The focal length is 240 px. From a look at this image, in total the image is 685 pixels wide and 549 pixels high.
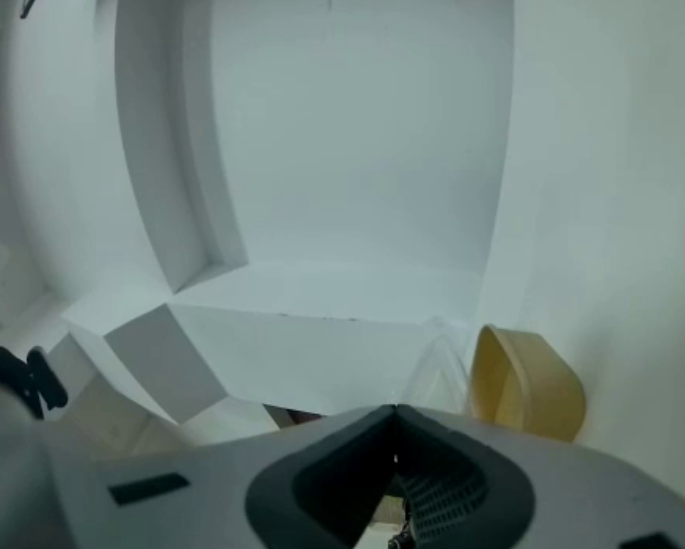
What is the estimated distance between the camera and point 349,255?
22.41 inches

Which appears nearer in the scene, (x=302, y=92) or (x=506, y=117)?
(x=506, y=117)

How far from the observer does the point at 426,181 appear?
0.436 metres

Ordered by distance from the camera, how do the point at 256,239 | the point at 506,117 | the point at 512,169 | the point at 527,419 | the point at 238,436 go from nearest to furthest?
the point at 527,419, the point at 512,169, the point at 506,117, the point at 256,239, the point at 238,436

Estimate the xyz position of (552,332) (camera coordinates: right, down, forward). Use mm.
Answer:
(157, 43, 132)

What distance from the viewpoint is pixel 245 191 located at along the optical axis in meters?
0.565

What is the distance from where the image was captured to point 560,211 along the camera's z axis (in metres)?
0.131

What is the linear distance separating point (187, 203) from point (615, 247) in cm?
81.7

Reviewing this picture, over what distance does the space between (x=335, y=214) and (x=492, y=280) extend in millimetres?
362

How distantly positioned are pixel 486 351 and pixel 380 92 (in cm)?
46.2

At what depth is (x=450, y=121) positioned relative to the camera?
1.214 ft

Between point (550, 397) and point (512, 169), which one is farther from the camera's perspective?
point (512, 169)

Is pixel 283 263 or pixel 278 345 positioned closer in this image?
pixel 278 345

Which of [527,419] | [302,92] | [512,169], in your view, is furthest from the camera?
[302,92]

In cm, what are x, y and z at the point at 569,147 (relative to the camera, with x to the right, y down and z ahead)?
(15.7, -9.9, 11.3)

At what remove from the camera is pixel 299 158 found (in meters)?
0.491

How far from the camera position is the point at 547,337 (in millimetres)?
138

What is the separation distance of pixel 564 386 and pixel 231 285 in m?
0.641

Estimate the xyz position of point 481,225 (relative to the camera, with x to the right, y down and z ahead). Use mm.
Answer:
(287, -109, 440)

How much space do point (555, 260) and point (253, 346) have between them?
0.584 m

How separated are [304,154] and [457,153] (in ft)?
1.016

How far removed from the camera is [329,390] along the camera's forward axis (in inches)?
22.15

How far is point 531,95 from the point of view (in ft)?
0.514
